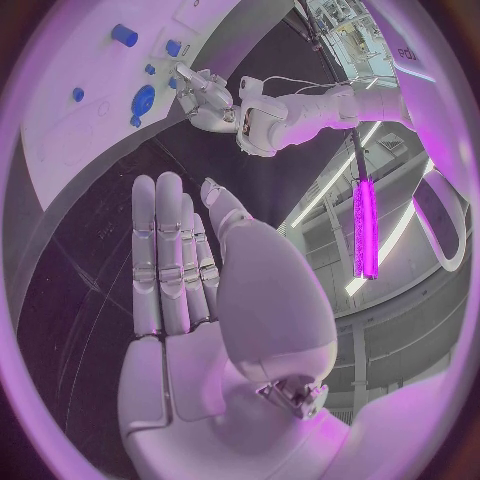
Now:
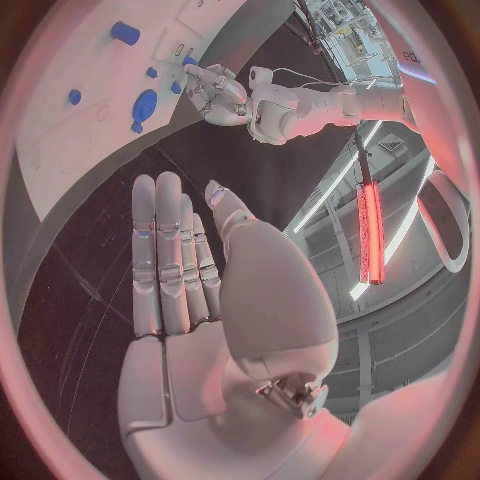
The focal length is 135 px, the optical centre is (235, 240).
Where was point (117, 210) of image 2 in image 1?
[115, 202]
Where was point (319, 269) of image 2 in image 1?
[316, 264]
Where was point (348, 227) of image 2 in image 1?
[346, 224]
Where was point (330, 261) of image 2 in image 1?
[327, 257]
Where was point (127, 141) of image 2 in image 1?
[126, 134]
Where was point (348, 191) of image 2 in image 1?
[347, 188]
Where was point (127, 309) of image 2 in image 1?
[125, 299]
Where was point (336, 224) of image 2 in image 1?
[334, 220]
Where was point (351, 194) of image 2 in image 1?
[350, 191]
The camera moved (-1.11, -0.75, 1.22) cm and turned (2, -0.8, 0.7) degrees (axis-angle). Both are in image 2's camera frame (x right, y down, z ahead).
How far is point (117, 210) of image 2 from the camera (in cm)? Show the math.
Match in image 1: (115, 202)
Lens distortion: too large to triangulate
Estimated depth ≈ 55.2 cm
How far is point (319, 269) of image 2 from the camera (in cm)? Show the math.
Match in image 1: (316, 264)
Lens distortion: too large to triangulate
Estimated depth ≈ 240.4 cm
